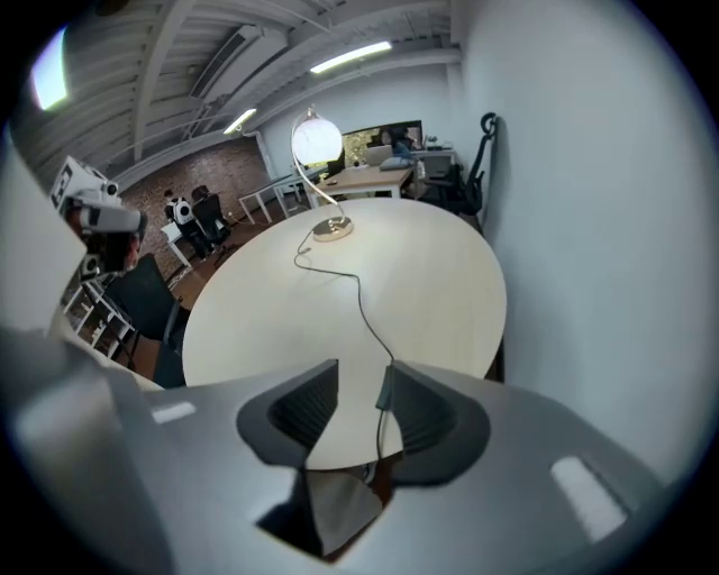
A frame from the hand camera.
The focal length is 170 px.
the spot at pixel x=258, y=172 observed depth: 4.17 m
the spot at pixel x=297, y=259 distance to camera: 0.51 m
depth gap the spot at pixel x=244, y=138 vs the spot at pixel x=438, y=147: 1.28 m
the spot at pixel x=229, y=197 observed depth: 3.71 m
the spot at pixel x=482, y=248 depth: 0.38 m
camera depth of the spot at pixel x=428, y=243: 0.44 m
